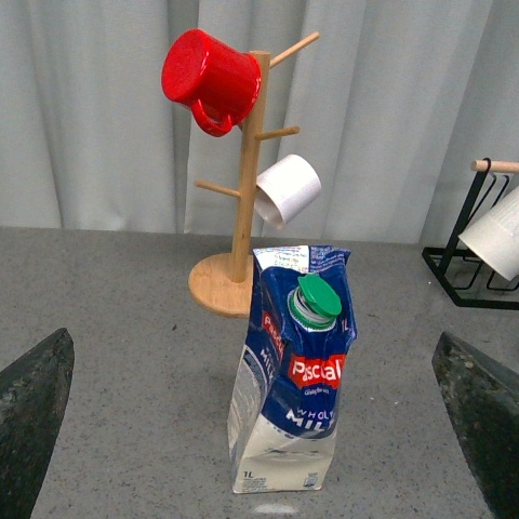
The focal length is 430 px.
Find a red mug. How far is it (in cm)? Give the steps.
Location: (207, 76)
Endpoints: (164, 62), (253, 105)
Apparent size = sqrt((253 - 164)**2 + (105 - 62)**2) = 99 px
Actual size ~ 9.2 cm
Depth = focal length * actual size / apparent size = 430 * 9.2 / 99 = 40.0 cm
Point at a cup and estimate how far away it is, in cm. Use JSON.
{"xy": [511, 237], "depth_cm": 50.9}
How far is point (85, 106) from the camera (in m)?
0.589
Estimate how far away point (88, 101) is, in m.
0.586
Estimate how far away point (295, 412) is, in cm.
26.6
